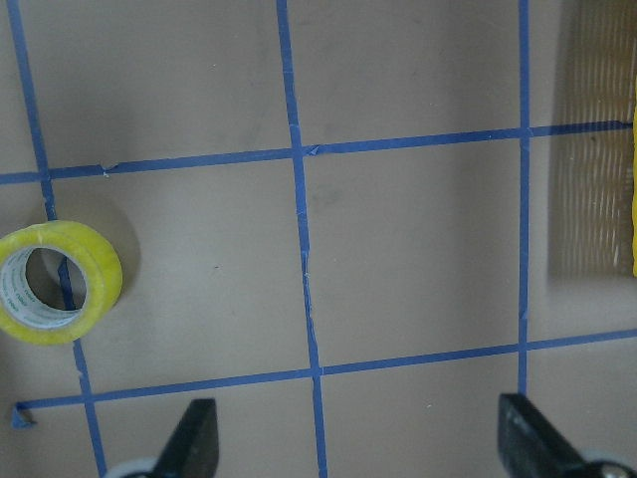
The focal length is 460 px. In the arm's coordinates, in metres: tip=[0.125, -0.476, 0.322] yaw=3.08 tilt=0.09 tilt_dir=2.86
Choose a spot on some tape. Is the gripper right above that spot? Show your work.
Tape: pixel (27, 319)
Going straight down, the gripper lands at: (305, 254)
Gap right in the image ≈ -0.264 m
Gap up in the image ≈ -0.045 m
Image right, in the arm's axes = (cos(yaw), sin(yaw)) = (cos(3.08), sin(3.08)) = (-0.998, 0.062)
Image up, in the arm's axes = (-sin(yaw), cos(yaw)) = (-0.062, -0.998)
Move = gap right × image right + gap up × image up = -0.264 × (-0.998, 0.062) + (-0.045) × (-0.062, -0.998) = (0.266, 0.029) m
Goal = tip + move = (0.125, -0.476) + (0.266, 0.029) = (0.391, -0.447) m
Distance to move = √(0.266² + 0.029²) = 0.268 m
Lined up (within 0.02 m)? 0.268 ≥ 0.02, so no
